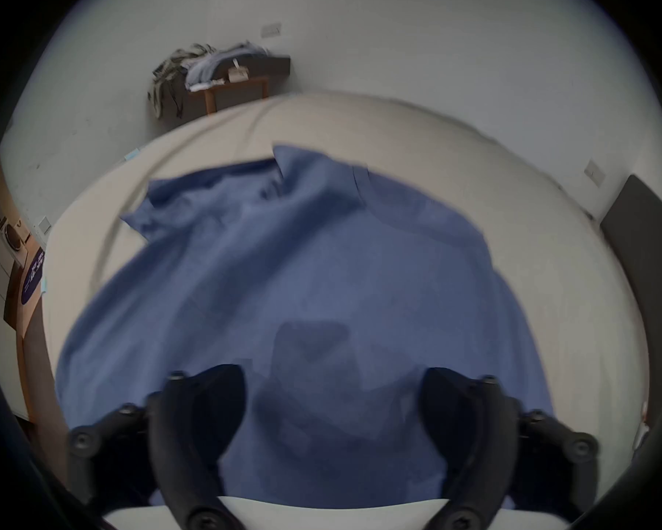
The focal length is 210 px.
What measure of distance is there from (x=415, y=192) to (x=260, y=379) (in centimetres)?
23.4

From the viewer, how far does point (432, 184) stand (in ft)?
0.884

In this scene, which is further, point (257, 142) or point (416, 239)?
point (257, 142)

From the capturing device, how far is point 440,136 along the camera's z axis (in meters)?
0.493

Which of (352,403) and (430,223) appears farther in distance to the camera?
(430,223)

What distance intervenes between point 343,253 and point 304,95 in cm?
101.3

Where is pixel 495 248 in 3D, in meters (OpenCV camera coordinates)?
(0.193, -0.021, 0.196)

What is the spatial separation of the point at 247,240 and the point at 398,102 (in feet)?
3.893

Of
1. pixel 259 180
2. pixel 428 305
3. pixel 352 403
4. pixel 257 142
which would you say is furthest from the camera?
pixel 257 142

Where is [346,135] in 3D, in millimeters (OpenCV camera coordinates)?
(30, -261, 370)

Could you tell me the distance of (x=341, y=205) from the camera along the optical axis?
20.9cm

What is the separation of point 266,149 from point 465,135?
76.8cm

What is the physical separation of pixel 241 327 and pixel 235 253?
0.196 feet

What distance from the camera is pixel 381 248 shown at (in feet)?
0.623

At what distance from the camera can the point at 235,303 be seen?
5.81 inches

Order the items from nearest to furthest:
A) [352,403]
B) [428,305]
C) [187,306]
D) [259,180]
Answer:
[352,403] → [187,306] → [428,305] → [259,180]

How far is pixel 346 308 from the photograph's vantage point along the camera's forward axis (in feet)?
0.500

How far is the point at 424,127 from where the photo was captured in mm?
533

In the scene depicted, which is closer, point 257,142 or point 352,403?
point 352,403

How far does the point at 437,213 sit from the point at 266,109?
64.7 centimetres

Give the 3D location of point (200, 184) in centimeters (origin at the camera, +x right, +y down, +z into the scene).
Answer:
(-15.4, -9.6, 20.4)

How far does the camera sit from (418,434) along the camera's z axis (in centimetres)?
9.8

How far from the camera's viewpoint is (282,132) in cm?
36.5
